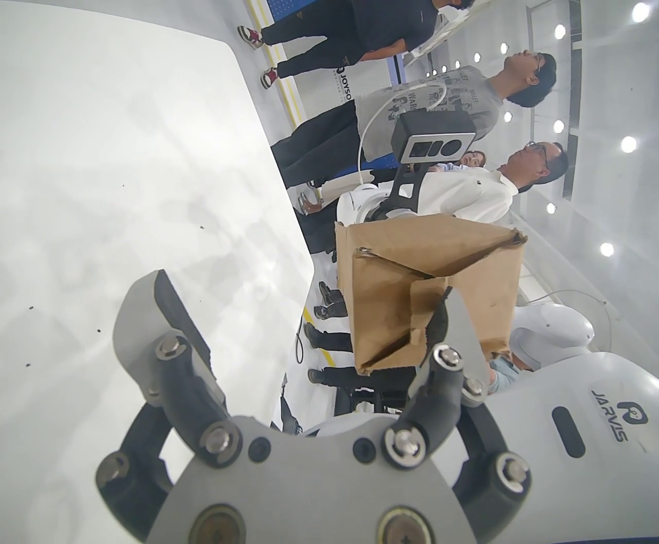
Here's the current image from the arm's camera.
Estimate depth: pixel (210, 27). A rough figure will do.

1.4 m.

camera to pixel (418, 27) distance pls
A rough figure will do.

1.6 m.

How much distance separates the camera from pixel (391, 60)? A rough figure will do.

2.2 m.

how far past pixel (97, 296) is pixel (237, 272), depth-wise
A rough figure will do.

0.2 m.

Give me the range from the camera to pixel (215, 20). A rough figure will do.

1.5 m.

